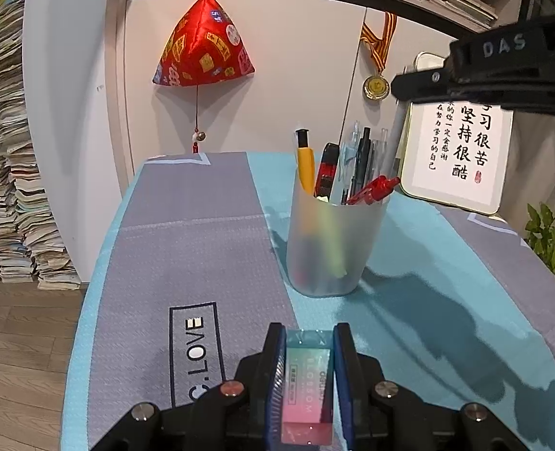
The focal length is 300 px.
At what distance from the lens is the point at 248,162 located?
0.458 m

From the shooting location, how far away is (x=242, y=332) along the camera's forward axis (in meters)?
0.214

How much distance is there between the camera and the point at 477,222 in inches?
15.03

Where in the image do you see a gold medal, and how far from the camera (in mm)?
[375,85], 627 mm

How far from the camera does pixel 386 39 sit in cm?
55.8

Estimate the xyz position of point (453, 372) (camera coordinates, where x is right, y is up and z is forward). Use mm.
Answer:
(141, -117, 186)

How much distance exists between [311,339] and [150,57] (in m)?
0.662

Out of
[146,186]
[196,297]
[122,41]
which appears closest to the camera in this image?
[196,297]

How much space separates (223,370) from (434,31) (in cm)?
82.1

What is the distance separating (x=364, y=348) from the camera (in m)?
0.207

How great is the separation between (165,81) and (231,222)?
402mm

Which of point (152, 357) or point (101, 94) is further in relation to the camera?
point (101, 94)

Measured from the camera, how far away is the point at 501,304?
0.248 meters

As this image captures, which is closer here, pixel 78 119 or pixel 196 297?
pixel 196 297

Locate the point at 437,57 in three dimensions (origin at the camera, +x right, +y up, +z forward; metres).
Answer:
(0.241, 0.278, 0.366)

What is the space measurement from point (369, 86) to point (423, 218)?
417 mm

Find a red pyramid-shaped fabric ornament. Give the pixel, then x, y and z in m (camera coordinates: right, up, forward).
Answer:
[203, 47], at (-0.130, 0.297, 0.416)

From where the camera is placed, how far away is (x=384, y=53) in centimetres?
57.8

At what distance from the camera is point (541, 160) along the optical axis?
2.013ft
